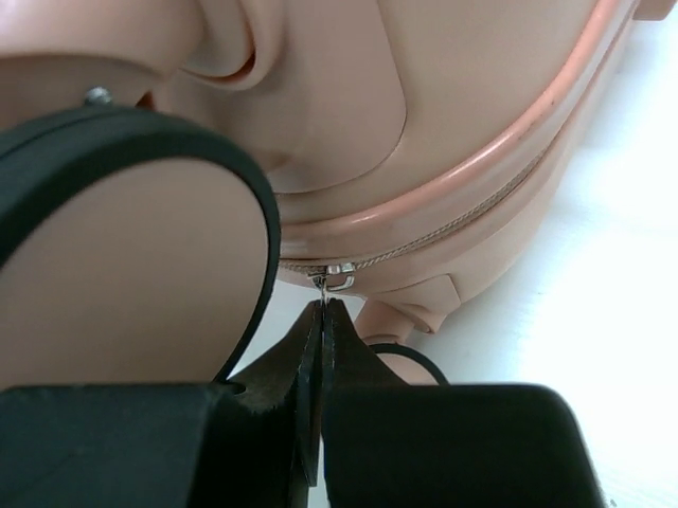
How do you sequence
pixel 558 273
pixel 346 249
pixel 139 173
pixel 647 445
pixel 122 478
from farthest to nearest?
pixel 558 273, pixel 647 445, pixel 346 249, pixel 139 173, pixel 122 478

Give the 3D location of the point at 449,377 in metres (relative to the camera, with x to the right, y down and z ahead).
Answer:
(0.054, 0.060, 0.209)

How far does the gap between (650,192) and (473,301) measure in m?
0.107

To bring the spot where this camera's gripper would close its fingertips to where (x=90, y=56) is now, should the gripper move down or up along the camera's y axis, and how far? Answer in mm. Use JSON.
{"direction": "up", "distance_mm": 49}

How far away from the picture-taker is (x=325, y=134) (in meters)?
0.092

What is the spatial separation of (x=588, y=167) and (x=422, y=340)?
13.4 centimetres

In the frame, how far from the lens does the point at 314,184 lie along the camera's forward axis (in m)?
0.105

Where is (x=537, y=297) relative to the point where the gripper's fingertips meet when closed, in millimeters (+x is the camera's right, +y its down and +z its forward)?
(105, 2, 62)

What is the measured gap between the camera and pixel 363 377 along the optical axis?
8.2 cm

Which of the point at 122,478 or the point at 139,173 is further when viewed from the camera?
the point at 139,173

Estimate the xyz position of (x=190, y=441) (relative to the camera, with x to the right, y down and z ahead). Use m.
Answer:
(-0.011, 0.014, 0.031)

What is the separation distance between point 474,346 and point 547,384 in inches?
1.44

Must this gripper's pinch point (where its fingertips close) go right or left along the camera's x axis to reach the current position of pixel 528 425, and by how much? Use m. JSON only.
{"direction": "right", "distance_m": 0.019}

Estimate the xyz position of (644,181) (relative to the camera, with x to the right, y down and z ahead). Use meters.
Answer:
(0.160, -0.040, 0.218)

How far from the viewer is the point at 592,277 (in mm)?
206

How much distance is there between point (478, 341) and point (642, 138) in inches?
5.75

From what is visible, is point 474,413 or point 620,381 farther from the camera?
point 620,381

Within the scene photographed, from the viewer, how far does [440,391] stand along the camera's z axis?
3.3 cm

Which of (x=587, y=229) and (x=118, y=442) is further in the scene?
(x=587, y=229)

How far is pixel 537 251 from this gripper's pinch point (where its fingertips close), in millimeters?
133

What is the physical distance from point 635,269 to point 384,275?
0.142m

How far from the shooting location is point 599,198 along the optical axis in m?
0.222

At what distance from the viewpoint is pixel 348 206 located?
0.111m

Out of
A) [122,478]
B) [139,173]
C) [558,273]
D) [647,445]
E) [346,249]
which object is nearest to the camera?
[122,478]

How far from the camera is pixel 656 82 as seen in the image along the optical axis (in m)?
0.240

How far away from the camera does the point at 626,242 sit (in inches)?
8.17

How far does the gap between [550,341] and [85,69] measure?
20.8 centimetres
